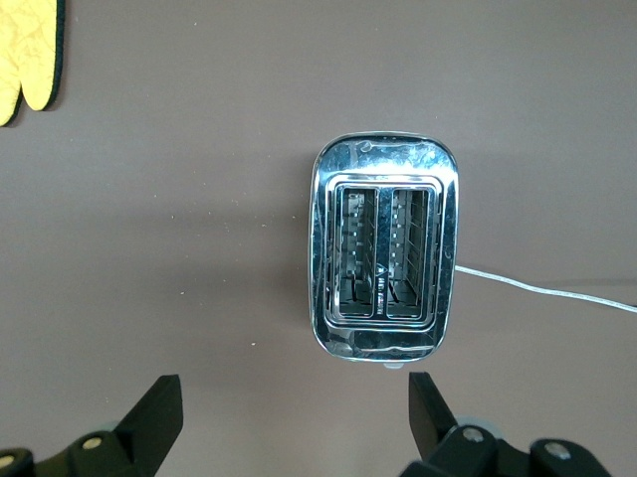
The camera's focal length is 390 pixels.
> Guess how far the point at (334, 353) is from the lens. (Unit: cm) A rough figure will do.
43
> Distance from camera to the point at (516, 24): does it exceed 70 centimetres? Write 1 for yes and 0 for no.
0
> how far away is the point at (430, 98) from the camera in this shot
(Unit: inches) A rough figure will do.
21
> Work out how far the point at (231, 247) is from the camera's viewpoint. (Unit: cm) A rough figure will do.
60
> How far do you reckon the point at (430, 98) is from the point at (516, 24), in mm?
147
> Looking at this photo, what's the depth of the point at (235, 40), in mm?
542
